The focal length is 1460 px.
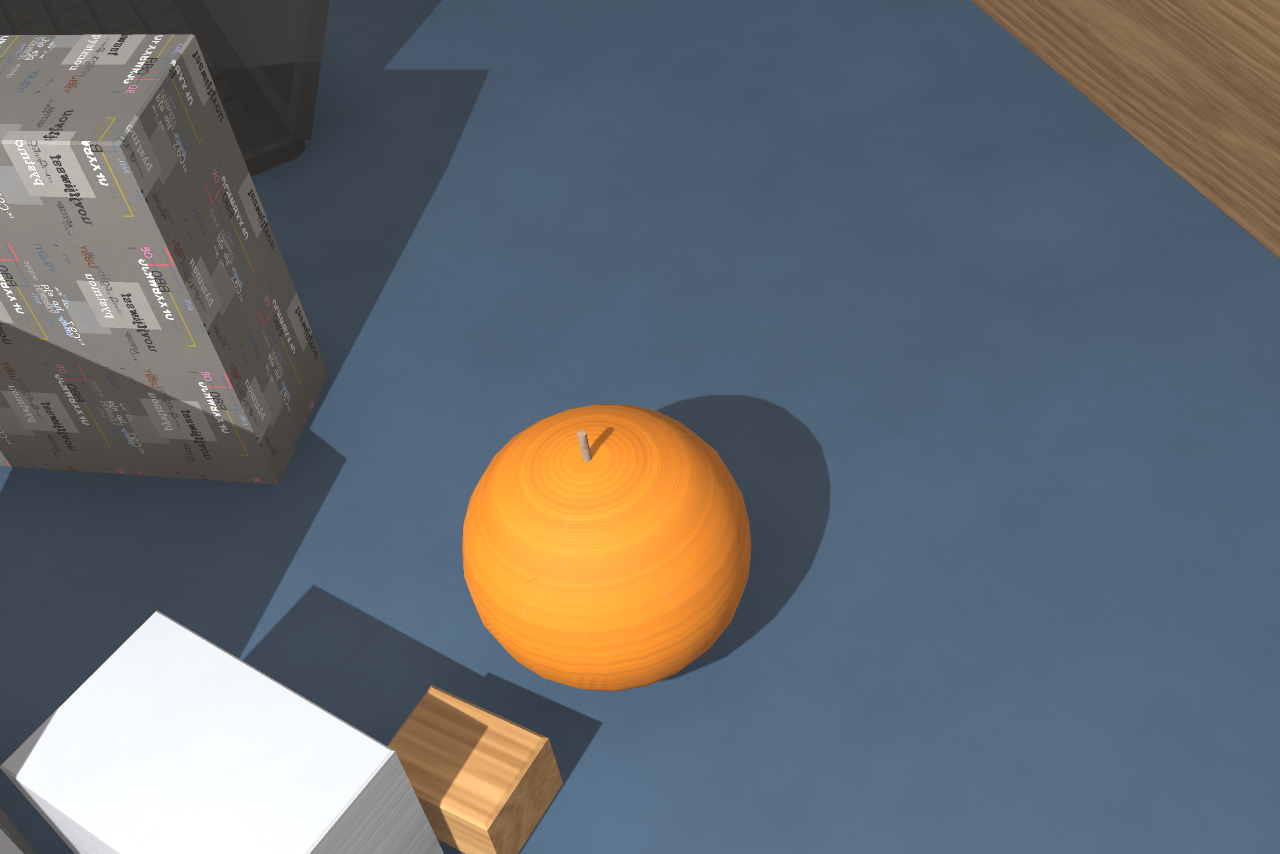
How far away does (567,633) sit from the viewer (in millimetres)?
389

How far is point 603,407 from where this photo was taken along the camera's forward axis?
41.7cm

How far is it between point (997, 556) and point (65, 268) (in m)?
0.299

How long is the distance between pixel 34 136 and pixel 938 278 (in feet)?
1.015

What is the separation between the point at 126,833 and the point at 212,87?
0.225m

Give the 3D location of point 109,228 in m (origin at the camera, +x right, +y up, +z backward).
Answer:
(-0.155, 0.058, -0.428)

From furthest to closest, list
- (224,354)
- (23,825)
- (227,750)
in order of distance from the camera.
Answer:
(224,354) > (23,825) > (227,750)

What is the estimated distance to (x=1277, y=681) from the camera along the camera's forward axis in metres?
0.411

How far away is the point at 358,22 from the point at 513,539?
40.7cm

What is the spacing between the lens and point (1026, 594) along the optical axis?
1.446ft

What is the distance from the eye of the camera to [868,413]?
0.498 metres

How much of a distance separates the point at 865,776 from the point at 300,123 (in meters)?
0.381

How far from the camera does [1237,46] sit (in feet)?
6.847

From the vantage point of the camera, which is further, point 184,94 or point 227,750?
point 184,94

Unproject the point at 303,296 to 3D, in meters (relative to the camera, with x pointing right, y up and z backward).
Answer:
(-0.133, 0.051, -0.577)

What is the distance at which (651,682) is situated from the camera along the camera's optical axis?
411 millimetres

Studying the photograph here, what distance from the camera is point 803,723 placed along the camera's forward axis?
42.0 centimetres

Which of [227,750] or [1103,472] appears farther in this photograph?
[1103,472]

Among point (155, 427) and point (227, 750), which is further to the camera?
point (155, 427)

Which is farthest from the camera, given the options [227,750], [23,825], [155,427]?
[155,427]

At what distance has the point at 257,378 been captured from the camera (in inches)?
19.25

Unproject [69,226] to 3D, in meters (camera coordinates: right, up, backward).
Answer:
(-0.168, 0.059, -0.431)

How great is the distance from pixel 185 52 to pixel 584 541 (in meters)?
0.192
